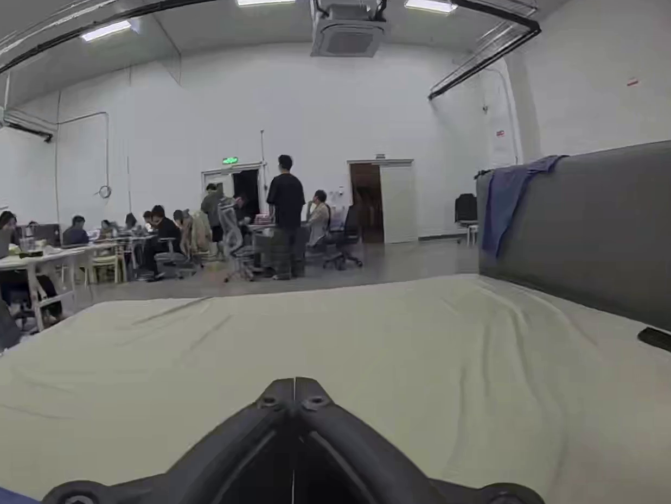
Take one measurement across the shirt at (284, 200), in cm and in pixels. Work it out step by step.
Physical size ≈ 76.5 cm
Opposite edges: (279, 227), (291, 174)
Apparent size = √((291 - 279)² + (227 - 174)²) = 54 px
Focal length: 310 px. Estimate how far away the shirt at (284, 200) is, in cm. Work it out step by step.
Depth = focal length · physical size / apparent size = 310 · 76.5 / 54 = 439.2 cm
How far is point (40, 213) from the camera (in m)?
7.028
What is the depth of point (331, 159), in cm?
723.8
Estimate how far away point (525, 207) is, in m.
1.022
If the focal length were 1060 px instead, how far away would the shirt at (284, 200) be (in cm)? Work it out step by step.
Depth = focal length · physical size / apparent size = 1060 · 76.5 / 54 = 1501.7 cm
